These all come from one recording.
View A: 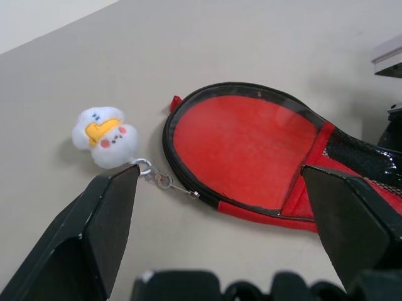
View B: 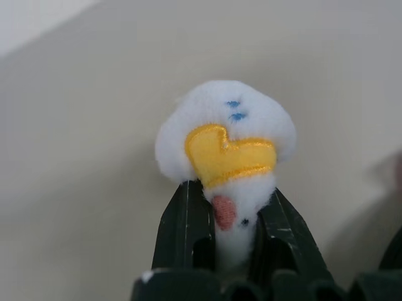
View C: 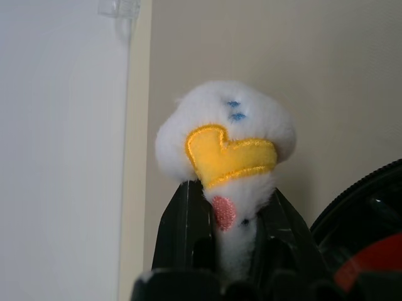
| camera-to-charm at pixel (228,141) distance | 6.7 centimetres |
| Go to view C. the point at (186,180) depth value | 7.5 centimetres |
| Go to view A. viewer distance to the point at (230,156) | 23.1 centimetres |
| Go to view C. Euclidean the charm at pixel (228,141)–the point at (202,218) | 2.2 centimetres |
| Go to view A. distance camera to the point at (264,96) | 28.0 centimetres |
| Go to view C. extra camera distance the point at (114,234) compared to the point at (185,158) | 56.3 centimetres |
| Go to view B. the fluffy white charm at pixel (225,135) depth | 7.1 centimetres |
